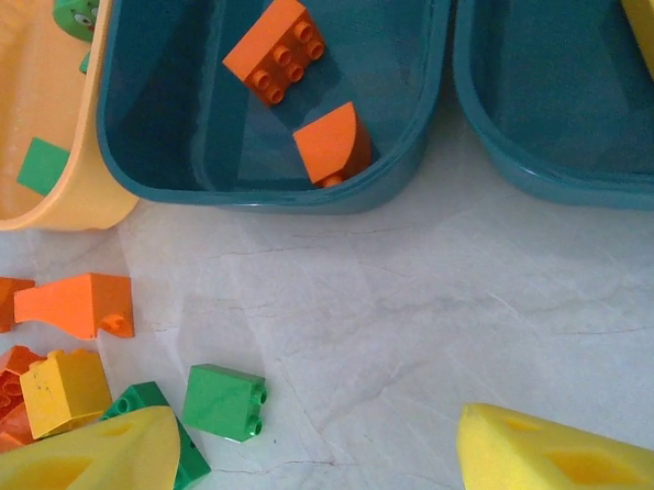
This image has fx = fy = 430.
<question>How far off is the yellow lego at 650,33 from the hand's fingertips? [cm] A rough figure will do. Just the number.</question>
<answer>20</answer>
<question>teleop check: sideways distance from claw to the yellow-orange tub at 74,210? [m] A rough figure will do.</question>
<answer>0.13 to the left</answer>
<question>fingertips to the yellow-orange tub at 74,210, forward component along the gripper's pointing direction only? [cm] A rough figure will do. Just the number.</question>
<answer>16</answer>
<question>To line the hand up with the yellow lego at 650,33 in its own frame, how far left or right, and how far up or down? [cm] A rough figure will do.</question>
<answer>14 to the right and 8 up</answer>
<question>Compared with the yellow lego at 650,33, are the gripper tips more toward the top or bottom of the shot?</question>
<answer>bottom</answer>
